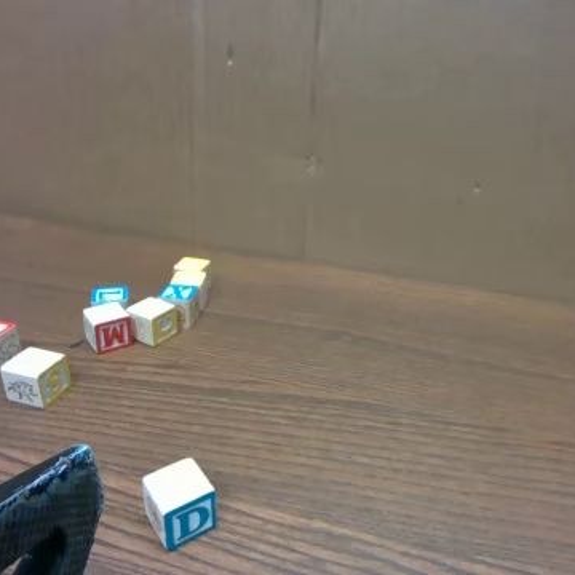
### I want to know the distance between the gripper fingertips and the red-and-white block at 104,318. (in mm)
About 392 millimetres.

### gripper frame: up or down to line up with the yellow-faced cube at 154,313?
It's down.

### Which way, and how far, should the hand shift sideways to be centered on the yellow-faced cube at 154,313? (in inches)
About 6.6 inches left.

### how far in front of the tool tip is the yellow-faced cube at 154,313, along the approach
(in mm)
321 millimetres more.

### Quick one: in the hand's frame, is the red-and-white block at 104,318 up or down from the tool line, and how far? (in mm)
You'd move 133 millimetres down.

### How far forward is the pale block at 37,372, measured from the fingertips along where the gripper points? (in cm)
About 22.9 centimetres.

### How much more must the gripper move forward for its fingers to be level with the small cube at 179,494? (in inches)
I'd say 5.2 inches.

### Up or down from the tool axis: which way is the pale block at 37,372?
Move the gripper down.

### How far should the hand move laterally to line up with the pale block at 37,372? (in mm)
It's 218 millimetres left.

